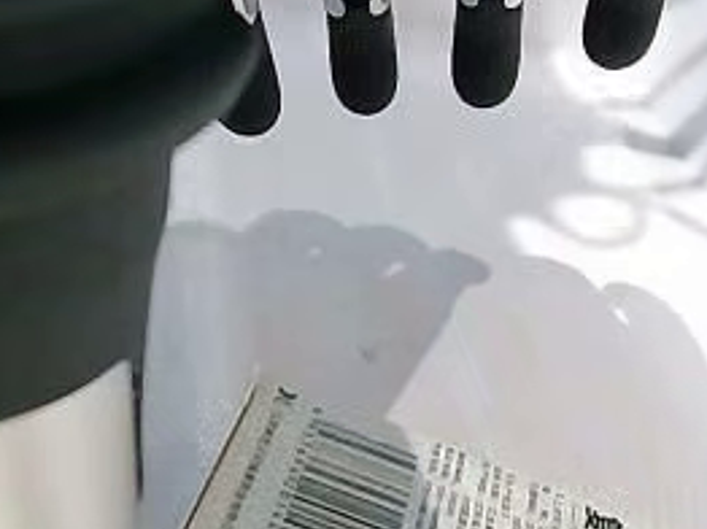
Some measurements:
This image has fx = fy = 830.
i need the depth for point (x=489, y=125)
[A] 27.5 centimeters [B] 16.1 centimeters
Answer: A
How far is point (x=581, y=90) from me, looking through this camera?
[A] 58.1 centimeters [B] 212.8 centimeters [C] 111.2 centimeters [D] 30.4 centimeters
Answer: D
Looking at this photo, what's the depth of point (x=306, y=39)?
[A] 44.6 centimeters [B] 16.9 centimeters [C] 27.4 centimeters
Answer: C
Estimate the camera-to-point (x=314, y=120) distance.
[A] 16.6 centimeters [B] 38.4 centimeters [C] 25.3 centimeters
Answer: C
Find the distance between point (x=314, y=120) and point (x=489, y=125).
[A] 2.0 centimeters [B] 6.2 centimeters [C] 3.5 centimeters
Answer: B
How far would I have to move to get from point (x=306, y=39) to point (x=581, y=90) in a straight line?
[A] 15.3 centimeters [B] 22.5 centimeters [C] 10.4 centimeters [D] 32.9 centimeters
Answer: C
